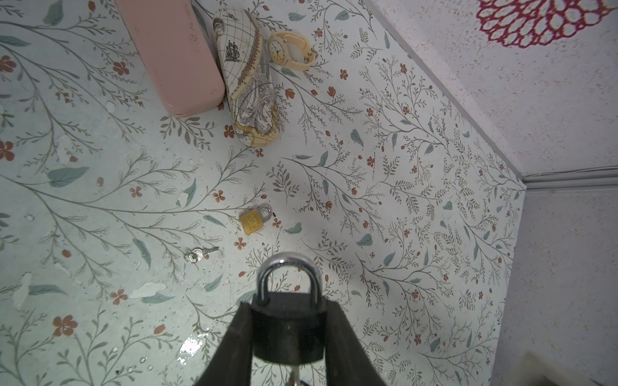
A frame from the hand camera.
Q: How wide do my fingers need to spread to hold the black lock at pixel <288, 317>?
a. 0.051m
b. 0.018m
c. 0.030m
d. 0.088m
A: c
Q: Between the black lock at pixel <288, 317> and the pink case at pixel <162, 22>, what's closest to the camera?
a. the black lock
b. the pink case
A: a
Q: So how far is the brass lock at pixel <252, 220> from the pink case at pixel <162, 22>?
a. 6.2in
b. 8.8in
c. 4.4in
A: b
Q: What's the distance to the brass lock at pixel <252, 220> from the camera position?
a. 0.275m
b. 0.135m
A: a
